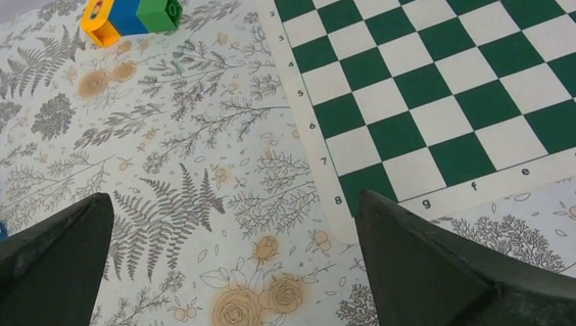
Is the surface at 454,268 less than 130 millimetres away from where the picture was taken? Yes.
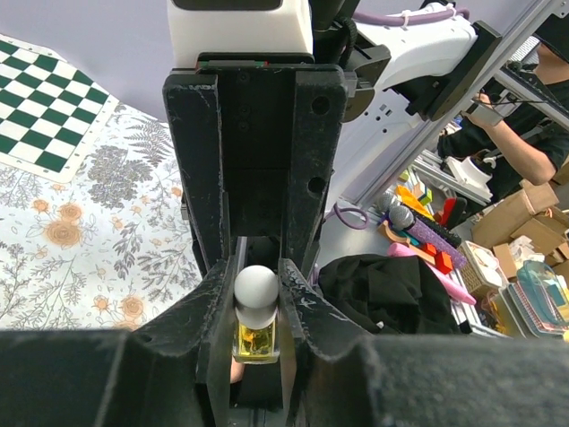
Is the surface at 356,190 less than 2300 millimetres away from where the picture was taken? Yes.
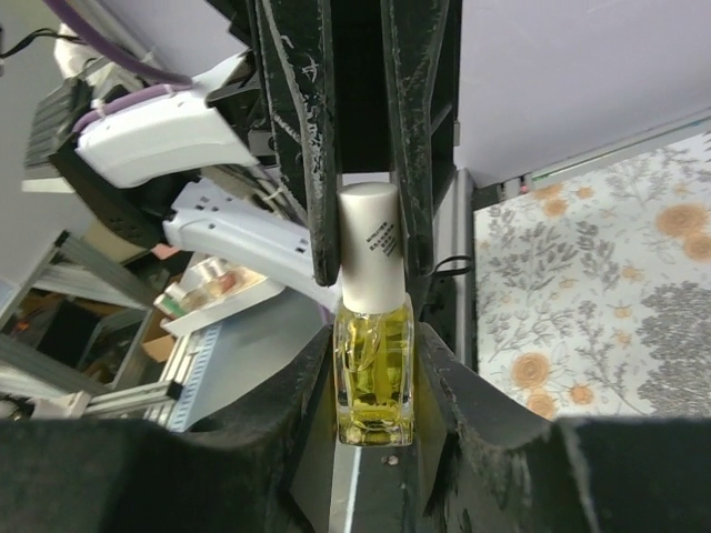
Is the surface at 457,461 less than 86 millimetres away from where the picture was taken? Yes.
